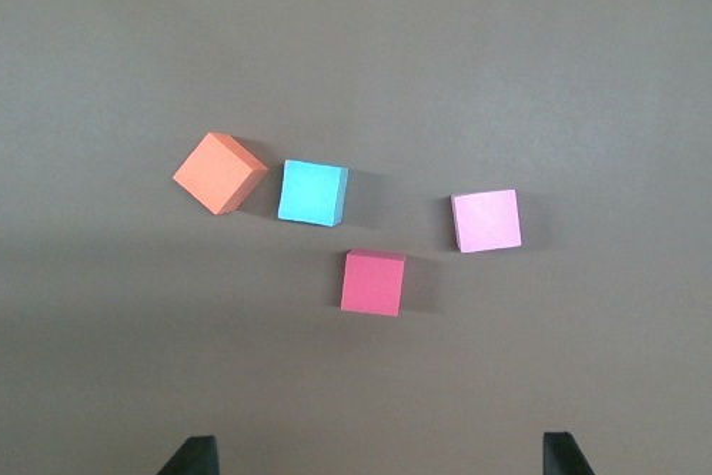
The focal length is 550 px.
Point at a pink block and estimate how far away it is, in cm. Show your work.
Location: (373, 284)
Edges: (369, 313), (376, 251)
Size in the image = √((376 - 369)² + (313 - 251)²) = 62 px
Physical size ≈ 6.6 cm
Distance from the camera = focal length × physical size / size in the image = 550 × 6.6 / 62 = 58.5 cm
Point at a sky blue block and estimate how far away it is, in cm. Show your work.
Location: (311, 187)
Edges: (308, 223), (317, 164)
Size in the image = √((317 - 308)² + (223 - 164)²) = 60 px
Physical size ≈ 6.1 cm
Distance from the camera = focal length × physical size / size in the image = 550 × 6.1 / 60 = 55.9 cm
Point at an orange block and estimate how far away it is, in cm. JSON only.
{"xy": [220, 173], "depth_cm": 56.4}
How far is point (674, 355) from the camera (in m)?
0.639
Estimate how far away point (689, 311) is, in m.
0.633
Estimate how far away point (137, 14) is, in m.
0.606
